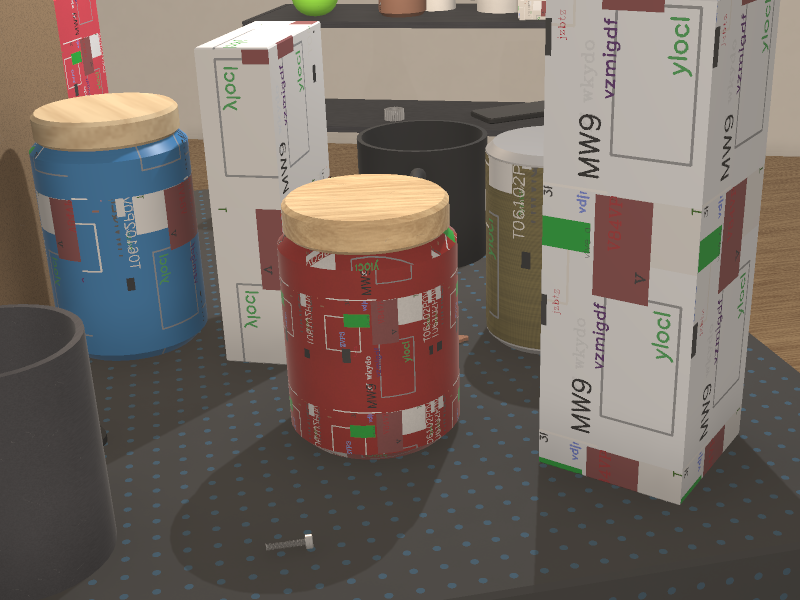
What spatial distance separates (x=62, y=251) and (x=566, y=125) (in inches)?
11.46

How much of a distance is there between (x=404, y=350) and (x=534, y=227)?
12.6 centimetres

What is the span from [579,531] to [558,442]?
0.050 metres

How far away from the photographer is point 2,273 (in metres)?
0.562

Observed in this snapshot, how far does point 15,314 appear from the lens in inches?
17.01

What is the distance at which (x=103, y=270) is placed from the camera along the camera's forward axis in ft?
1.877

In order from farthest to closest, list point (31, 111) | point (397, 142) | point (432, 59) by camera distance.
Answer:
point (432, 59), point (397, 142), point (31, 111)

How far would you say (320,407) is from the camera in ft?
1.585

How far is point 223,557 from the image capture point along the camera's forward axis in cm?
42.7

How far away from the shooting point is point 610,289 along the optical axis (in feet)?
1.422

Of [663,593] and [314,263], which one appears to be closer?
[663,593]

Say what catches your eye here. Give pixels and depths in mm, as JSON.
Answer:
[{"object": "jar", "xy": [120, 221], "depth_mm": 563}, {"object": "box", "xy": [258, 165], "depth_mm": 545}]

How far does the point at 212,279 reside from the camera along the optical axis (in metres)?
0.709

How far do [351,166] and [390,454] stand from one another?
3.277 metres

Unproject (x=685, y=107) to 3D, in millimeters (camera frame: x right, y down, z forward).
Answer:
(102, -69, 390)

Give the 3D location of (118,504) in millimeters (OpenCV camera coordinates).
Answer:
(-120, 87, 465)

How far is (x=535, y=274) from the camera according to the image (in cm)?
56.6

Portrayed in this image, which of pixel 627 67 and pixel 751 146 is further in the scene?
pixel 751 146
